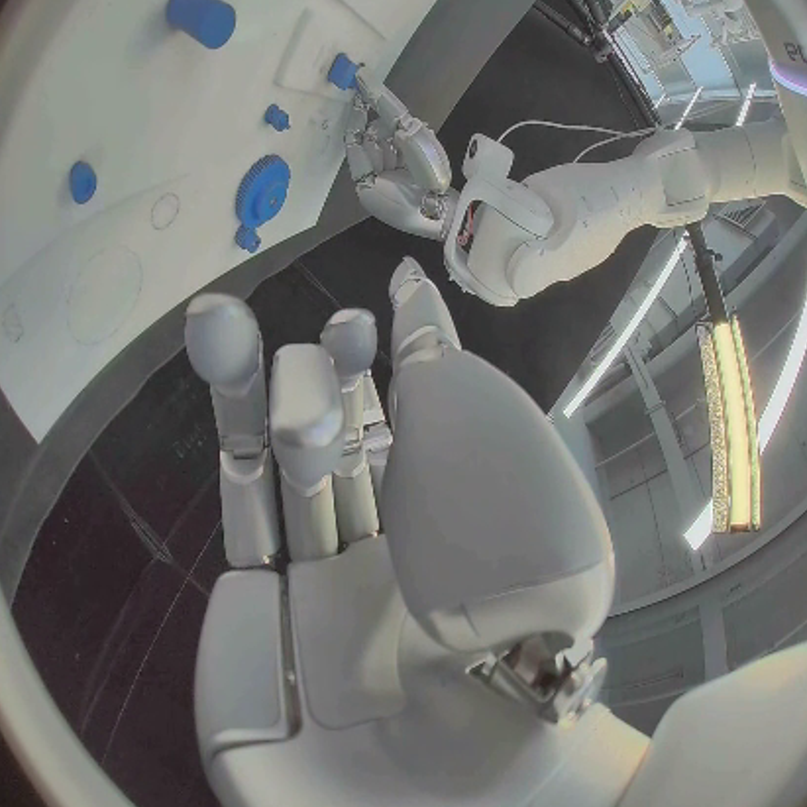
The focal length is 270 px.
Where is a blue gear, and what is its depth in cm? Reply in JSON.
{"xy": [262, 195], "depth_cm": 19.1}
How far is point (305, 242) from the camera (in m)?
0.402
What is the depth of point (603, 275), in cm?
90.7
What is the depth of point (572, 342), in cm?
103.5
